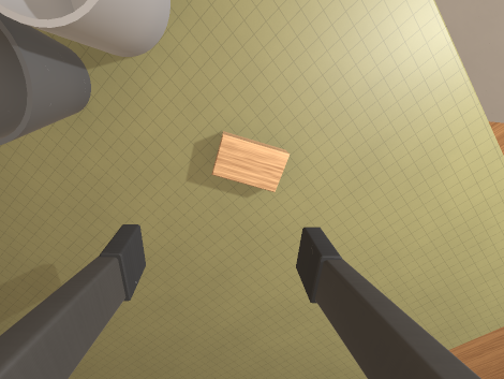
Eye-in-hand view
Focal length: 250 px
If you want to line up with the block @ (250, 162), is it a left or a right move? Right
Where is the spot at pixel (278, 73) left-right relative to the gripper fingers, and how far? 1.8 in right
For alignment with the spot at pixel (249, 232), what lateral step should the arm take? 1.1 in right
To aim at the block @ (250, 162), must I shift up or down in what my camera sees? Up
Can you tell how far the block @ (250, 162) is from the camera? 8.5 in
